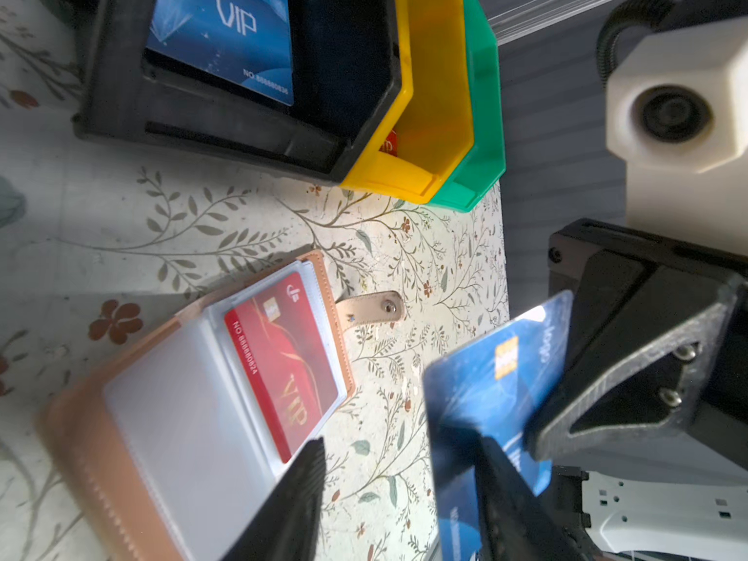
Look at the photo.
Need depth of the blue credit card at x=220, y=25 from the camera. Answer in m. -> I'd estimate 0.148 m.
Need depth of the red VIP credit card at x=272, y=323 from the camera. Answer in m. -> I'd estimate 0.177 m.
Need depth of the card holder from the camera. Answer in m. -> I'd estimate 0.116 m.
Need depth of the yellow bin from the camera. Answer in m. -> I'd estimate 0.271 m.
